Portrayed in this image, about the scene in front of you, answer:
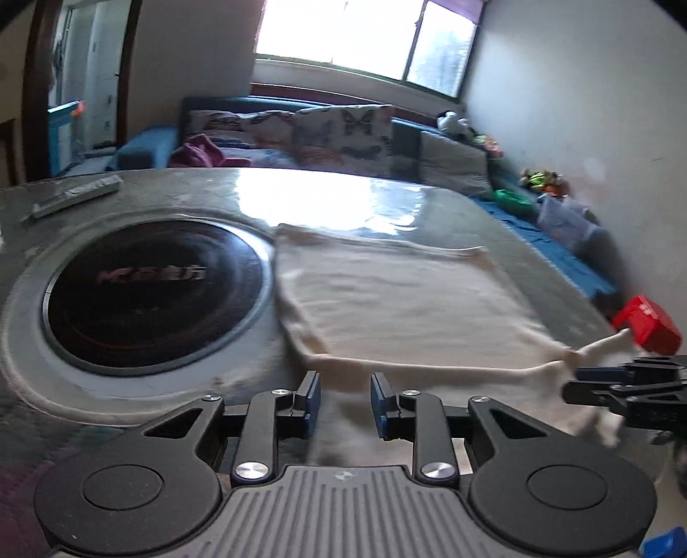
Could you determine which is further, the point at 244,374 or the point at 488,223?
the point at 488,223

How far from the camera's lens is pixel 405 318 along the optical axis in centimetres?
27.5

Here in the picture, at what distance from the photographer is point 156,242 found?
0.301 m

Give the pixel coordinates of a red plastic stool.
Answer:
(648, 320)

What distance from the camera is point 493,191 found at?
2.179 meters

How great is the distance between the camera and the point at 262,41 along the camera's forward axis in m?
1.860

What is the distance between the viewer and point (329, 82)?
2144mm

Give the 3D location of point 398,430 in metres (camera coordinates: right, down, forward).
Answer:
(0.018, 0.044, 0.101)

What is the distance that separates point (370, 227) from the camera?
0.426 metres

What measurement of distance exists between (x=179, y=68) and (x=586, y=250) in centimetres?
270.4

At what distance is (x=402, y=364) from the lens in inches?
8.51

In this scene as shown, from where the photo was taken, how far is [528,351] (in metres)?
0.273

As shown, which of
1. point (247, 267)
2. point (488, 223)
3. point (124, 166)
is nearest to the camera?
point (247, 267)

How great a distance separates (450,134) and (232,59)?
164.2 cm

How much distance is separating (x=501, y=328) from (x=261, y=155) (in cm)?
152.1

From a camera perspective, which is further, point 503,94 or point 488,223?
point 503,94

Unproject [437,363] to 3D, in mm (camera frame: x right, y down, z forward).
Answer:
(71, 48, 240)

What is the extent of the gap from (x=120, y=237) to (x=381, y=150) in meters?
1.816
